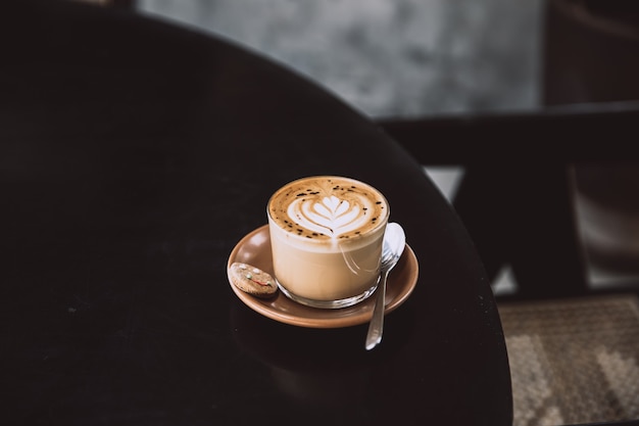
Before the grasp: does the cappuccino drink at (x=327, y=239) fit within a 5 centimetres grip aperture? no
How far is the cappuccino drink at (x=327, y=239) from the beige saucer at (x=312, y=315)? 5.7 centimetres
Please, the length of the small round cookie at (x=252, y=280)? 3.8 centimetres
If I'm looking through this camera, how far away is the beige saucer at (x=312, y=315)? 85.7 centimetres
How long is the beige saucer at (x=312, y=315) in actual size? 13.6 centimetres
